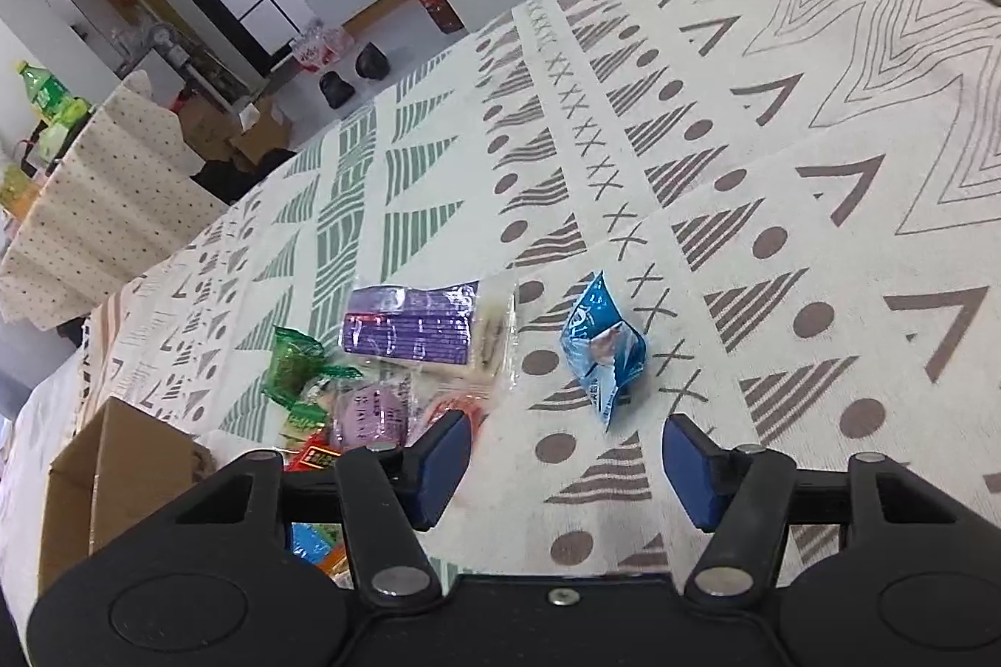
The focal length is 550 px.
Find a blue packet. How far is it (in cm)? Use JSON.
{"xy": [604, 348], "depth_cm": 22.2}
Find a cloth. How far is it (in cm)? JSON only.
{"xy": [119, 204], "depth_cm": 75.1}
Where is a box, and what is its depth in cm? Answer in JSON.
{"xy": [210, 128], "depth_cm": 181.6}
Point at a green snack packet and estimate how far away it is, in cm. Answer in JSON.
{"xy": [296, 358], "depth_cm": 32.6}
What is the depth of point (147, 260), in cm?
82.5
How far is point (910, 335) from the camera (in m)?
0.176
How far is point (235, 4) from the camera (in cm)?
253.8
